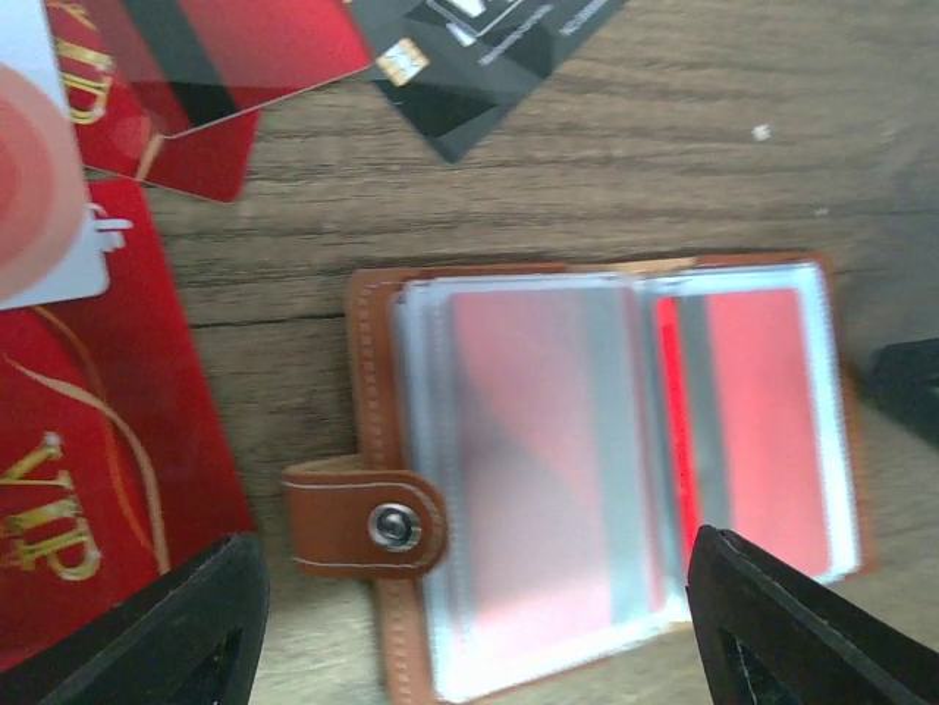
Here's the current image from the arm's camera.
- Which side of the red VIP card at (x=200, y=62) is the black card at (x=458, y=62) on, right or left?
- right
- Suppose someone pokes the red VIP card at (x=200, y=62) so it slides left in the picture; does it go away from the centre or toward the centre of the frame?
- away from the centre
